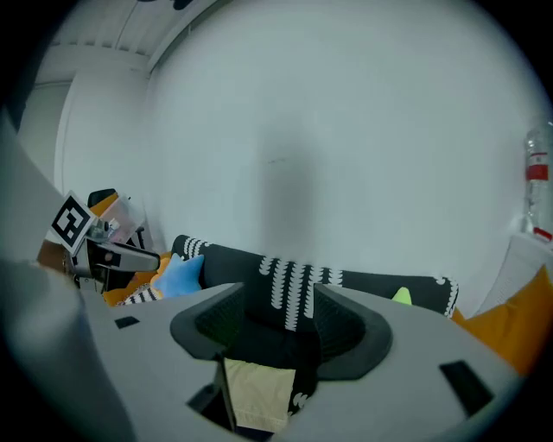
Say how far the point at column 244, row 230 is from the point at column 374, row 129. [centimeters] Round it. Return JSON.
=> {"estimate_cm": 58}
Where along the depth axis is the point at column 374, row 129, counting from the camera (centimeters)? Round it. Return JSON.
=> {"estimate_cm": 28}
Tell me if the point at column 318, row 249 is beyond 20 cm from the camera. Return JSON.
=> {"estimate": true}
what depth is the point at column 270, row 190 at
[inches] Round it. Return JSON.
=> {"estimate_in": 18}
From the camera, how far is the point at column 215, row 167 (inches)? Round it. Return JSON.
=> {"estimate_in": 22}
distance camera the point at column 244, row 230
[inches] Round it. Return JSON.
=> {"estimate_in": 22}
